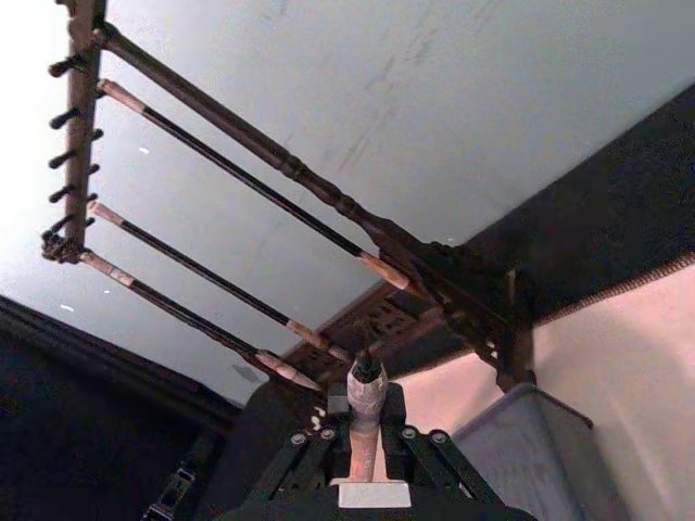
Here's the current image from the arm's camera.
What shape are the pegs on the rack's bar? Short rods with rounded ends
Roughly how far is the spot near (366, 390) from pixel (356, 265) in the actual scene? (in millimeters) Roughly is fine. 419 mm
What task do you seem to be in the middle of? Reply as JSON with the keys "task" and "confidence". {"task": "handling a brush near a rack of hanging brushes, possibly to hang it up or having just taken it off", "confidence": "medium"}
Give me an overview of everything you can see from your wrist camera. A dark, carved wooden rack with a row of pegs stands on a pale surface, with several long dark-handled brushes hanging from it. My gripper is at the bottom of the view, holding a light-coloured, brush-like item with a dark tip. A grey bin-like container is at the lower right, and there are dark areas at the left and upper right.
